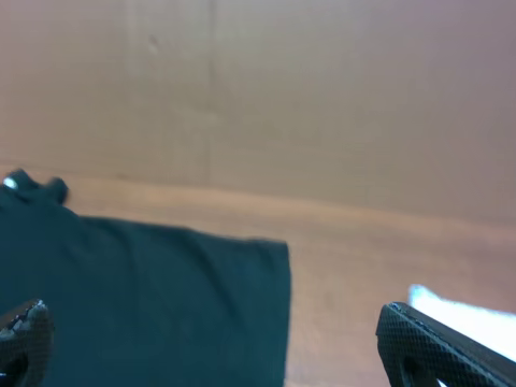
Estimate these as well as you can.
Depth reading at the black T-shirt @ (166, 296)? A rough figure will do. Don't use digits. Fifteen inches.
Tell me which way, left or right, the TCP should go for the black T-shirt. Left.
